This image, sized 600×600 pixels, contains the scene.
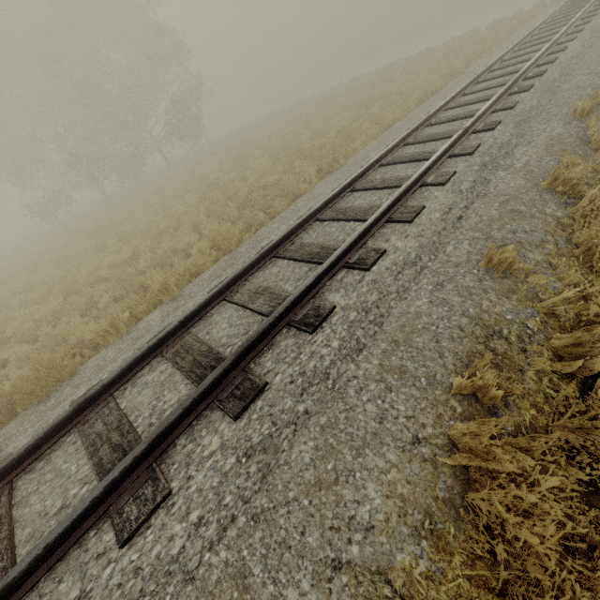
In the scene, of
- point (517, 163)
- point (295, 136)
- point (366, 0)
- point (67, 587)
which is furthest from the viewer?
point (366, 0)

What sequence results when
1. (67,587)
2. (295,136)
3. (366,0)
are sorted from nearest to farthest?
1. (67,587)
2. (295,136)
3. (366,0)

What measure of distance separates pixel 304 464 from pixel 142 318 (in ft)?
17.0

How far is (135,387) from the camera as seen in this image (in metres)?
3.92

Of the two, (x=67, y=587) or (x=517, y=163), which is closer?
(x=67, y=587)

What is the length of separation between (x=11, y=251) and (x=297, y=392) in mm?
30692

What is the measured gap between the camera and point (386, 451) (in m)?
2.37

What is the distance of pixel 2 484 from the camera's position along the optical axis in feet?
10.9

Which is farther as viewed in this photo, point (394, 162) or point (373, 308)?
point (394, 162)

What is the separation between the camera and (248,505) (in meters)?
2.42

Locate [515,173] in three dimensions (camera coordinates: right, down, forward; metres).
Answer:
(3.48, -2.04, 4.86)

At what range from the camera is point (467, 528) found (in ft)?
6.79

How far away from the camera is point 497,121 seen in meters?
6.35

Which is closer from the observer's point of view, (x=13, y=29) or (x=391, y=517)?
(x=391, y=517)

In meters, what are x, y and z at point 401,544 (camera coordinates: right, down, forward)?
(0.67, 1.62, 1.99)

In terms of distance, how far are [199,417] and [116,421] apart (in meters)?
1.14

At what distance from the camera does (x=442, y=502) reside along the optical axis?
2125 mm

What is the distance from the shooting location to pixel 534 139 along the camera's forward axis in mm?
5547

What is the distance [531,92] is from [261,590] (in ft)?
34.0

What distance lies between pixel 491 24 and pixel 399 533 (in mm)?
32663

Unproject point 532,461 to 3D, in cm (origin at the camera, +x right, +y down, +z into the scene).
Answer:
(166, 116, 215)

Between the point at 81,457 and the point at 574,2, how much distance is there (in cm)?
2609

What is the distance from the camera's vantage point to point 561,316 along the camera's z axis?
307 centimetres
